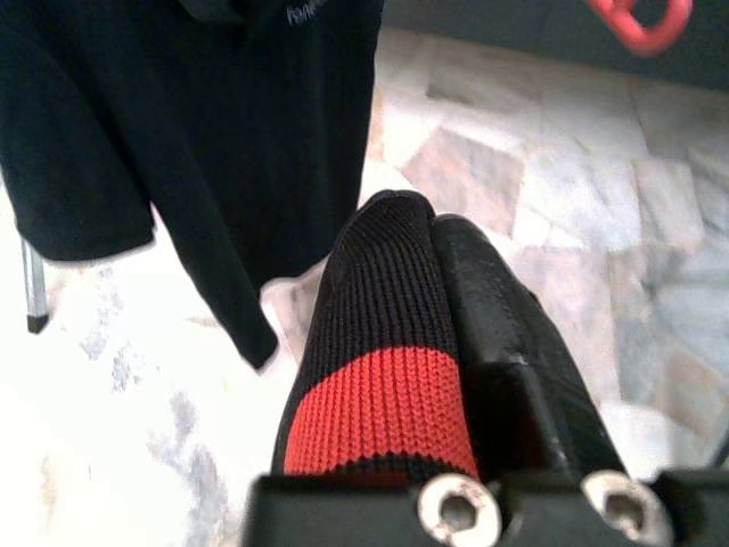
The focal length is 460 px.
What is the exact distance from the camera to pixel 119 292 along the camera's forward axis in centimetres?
89.3

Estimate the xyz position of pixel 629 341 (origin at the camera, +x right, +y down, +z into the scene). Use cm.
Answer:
(49.2, 13.4, 84.9)

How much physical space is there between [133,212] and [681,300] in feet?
3.190

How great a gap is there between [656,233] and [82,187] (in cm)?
107.0

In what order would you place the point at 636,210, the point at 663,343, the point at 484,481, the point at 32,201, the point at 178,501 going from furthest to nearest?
1. the point at 636,210
2. the point at 663,343
3. the point at 178,501
4. the point at 32,201
5. the point at 484,481

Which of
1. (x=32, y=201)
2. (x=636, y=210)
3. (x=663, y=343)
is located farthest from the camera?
(x=636, y=210)

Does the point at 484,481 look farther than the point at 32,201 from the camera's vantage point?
No

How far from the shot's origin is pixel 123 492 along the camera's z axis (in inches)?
26.91

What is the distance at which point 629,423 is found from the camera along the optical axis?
2.528 feet

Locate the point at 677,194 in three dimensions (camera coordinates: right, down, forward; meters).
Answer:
(0.728, -0.174, 1.062)

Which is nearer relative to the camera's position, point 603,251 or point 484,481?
point 484,481

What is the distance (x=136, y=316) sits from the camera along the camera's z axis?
86.1 cm

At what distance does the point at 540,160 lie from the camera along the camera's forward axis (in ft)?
3.729

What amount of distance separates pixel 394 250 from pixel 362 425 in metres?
0.027

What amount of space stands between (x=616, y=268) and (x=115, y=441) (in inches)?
38.45

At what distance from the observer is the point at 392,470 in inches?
2.55

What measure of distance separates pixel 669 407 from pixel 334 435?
0.914 m

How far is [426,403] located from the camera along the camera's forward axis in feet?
0.228

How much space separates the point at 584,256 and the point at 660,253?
163mm

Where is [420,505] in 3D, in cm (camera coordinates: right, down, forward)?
(0.6, 2.6, 5.0)

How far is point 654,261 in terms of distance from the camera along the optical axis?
0.948m

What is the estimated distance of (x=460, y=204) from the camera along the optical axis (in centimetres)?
104.2

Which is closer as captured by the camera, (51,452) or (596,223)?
(51,452)
